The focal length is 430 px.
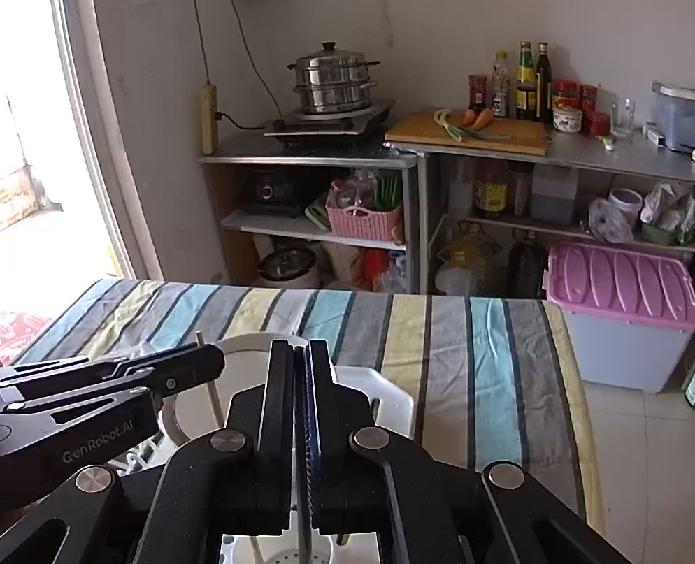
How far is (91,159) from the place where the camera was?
3.593 ft

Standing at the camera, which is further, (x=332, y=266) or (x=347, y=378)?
(x=332, y=266)

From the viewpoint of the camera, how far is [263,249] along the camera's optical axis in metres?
1.687

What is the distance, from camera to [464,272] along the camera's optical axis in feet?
4.670

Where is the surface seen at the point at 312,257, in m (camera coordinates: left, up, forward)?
(0.132, 0.091, 1.611)

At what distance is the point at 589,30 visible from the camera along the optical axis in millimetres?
1068

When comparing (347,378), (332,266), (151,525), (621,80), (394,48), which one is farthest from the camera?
(332,266)

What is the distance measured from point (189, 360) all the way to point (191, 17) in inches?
54.53

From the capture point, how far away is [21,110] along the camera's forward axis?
2237 mm

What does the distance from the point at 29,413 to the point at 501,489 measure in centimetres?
14.1

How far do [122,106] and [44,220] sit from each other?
8.514 feet

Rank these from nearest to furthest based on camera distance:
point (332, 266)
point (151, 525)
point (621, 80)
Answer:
1. point (151, 525)
2. point (621, 80)
3. point (332, 266)

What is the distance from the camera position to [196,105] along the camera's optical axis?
4.190ft

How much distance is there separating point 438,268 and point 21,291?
225.7 cm

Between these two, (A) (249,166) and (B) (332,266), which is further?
(B) (332,266)

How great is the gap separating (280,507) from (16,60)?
3241 millimetres

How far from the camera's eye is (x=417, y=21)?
1.287m

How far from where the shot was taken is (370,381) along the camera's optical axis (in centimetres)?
44.3

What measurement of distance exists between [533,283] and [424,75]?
32.53 inches

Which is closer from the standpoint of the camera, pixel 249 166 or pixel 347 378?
pixel 347 378

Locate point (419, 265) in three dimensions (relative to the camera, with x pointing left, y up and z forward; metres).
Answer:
(-0.221, 0.047, 1.312)

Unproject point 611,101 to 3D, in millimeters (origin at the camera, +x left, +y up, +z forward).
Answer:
(-907, 567, 1151)

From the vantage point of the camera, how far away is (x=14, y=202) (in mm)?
2854
